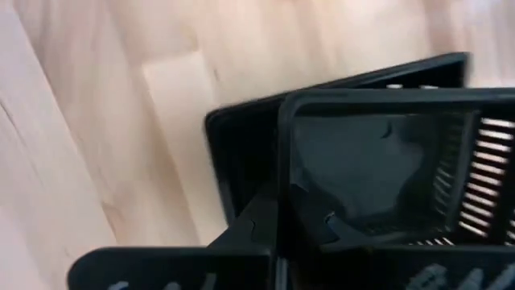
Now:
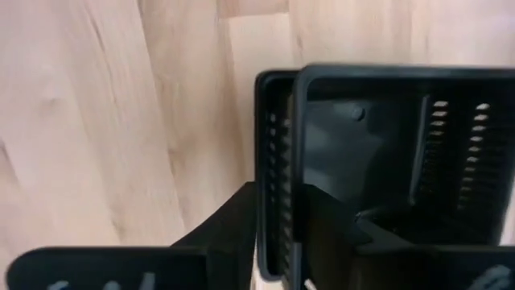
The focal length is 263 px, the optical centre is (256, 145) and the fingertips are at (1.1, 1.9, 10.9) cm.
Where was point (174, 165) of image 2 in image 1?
[111, 220]
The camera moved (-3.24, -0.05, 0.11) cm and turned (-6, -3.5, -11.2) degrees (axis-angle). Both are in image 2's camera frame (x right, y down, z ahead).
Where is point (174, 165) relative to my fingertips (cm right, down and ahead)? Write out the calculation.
Same point in image 1: (111, 220)
Lens distortion: small
Without the rotation = (111, 220) rotated by (6, 3.5, 11.2) degrees = (125, 163)
Disparity in x = 125 − 174 = -49 px
Pixels from centre = 125 − 256 = -131 px
Depth = (focal length × move right − pixels from centre × move ahead) ÷ disparity = (263 × (-3.24) − (-131) × 0.11) ÷ (-49) = (-852.12 − (-14.41)) ÷ (-49) = -837.71 ÷ (-49) = 17.1 cm
Right of the camera = (x − centre x) × depth ÷ focal length = (174 − 256) × 17.1 ÷ 263 = -5.3 cm
Down from the camera = (y − centre y) × depth ÷ focal length = (165 − 145) × 17.1 ÷ 263 = 1.3 cm
From the fingertips = (right, down, depth) − fingertips = (-5.3, 1.3, 17.1) − (1.1, 1.9, 10.9) = (-6.4, -0.6, 6.2) cm
Between the fingers? no
